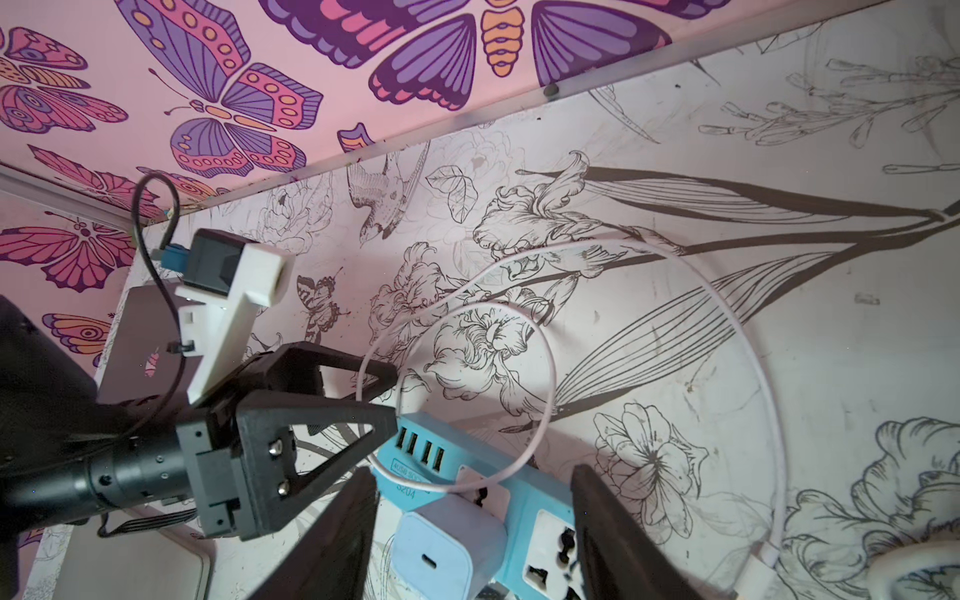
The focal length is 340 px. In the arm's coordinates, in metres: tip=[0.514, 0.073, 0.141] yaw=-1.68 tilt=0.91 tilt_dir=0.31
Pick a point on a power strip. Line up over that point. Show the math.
Power strip: pixel (431, 453)
Where the gripper would land: (571, 454)
Error right in the image ~ -0.079 m
Error up in the image ~ -0.001 m
Image right, in the arm's axes = (cos(yaw), sin(yaw)) = (cos(-1.68), sin(-1.68)) = (-0.109, -0.994)
Image up, in the arm's axes = (-sin(yaw), cos(yaw)) = (0.994, -0.109)
Move = error right * image right + error up * image up = -0.079 * (-0.109, -0.994) + (-0.001) * (0.994, -0.109) = (0.008, 0.079) m
New position = tip + move = (0.514, 0.073) + (0.008, 0.079) = (0.522, 0.152) m
Distance to move = sqrt(0.008**2 + 0.079**2) = 0.079 m
Lined up already (within 0.02 m)? 0.079 >= 0.02, so no
